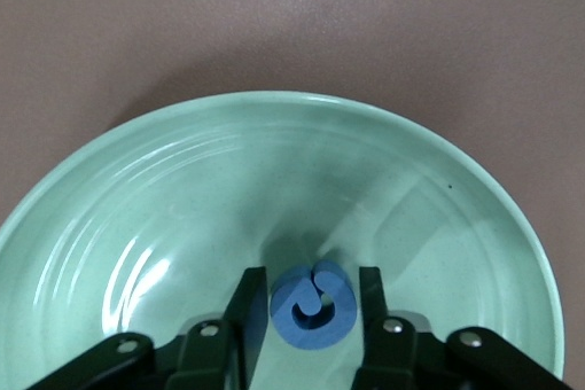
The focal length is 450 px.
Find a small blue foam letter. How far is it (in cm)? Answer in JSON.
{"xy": [312, 304], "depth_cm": 16.4}
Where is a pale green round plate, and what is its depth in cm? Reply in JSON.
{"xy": [143, 196], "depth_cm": 15.3}
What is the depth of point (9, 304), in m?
0.142
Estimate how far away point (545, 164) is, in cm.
16.8
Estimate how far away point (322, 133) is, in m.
0.149
